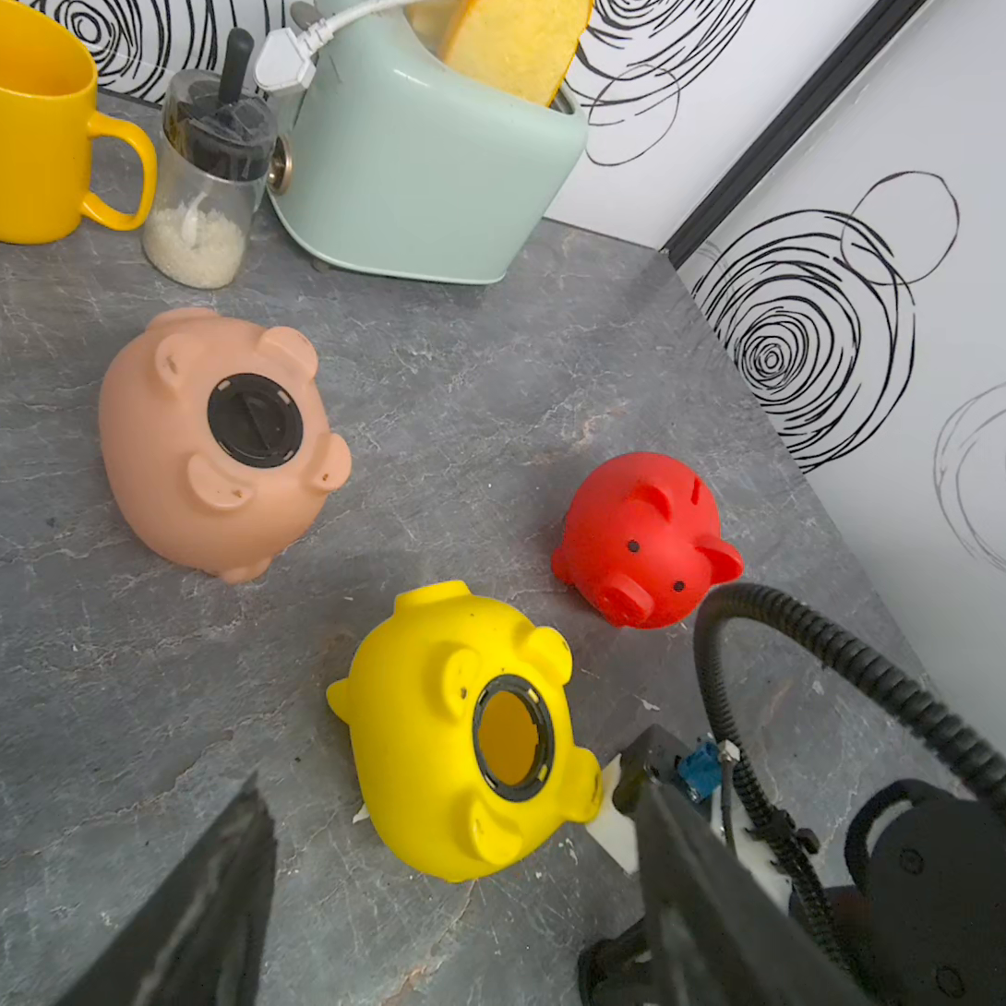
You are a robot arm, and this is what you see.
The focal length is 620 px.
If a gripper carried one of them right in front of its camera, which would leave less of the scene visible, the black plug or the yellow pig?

the yellow pig

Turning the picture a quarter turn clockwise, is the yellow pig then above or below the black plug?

below

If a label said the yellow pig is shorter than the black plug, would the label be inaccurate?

yes

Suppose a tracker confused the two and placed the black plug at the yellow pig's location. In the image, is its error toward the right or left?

right

